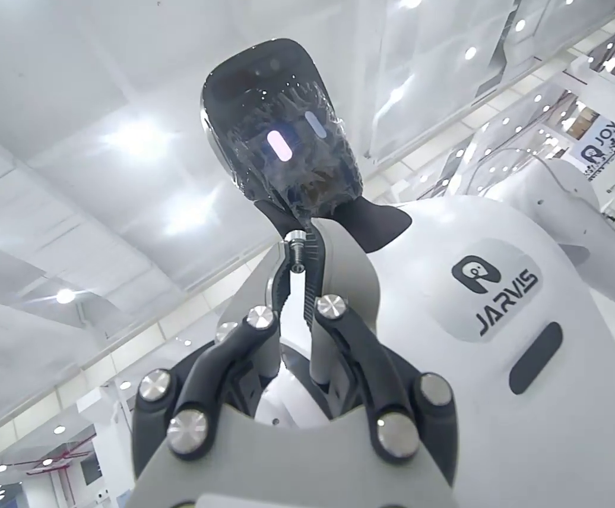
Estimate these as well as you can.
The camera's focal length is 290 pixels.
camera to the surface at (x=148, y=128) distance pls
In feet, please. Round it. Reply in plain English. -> The camera sees the surface at (x=148, y=128) at a depth of 10 feet.
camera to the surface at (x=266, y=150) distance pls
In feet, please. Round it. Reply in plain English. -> The camera sees the surface at (x=266, y=150) at a depth of 1 foot.
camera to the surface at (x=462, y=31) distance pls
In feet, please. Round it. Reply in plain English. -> The camera sees the surface at (x=462, y=31) at a depth of 13 feet.
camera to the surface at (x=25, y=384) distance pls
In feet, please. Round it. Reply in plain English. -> The camera sees the surface at (x=25, y=384) at a depth of 13 feet.
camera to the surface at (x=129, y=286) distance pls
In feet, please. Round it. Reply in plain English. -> The camera sees the surface at (x=129, y=286) at a depth of 14 feet.
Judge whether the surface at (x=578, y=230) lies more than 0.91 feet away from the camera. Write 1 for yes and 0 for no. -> 1
